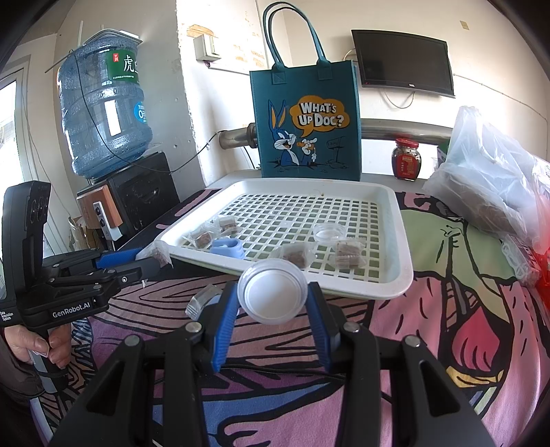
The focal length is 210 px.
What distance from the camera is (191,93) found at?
0.470 meters

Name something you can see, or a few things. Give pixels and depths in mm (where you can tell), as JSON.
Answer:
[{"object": "patterned cloth", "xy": [447, 309]}, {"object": "white slotted tray", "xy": [395, 275], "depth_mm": 167}]

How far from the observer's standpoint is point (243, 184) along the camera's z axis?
43.5cm

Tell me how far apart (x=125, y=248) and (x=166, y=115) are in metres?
0.417

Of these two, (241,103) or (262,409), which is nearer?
(262,409)

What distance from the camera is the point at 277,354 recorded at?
152 mm

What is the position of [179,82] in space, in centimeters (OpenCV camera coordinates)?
(-25.9, -41.7, 43.6)

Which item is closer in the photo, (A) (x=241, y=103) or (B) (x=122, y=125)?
(B) (x=122, y=125)

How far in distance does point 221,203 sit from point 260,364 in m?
0.305

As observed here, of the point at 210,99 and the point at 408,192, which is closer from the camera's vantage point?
the point at 408,192

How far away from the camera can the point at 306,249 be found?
21.6cm

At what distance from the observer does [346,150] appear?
44.0cm

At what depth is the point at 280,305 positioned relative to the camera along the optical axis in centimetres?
11.8

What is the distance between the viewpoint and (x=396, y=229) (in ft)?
0.703

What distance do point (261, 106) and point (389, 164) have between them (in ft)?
4.286

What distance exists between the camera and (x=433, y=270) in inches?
7.48

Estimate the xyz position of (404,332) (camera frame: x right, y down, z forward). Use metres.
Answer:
(0.115, 0.087, 0.142)

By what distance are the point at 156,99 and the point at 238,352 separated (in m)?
0.680
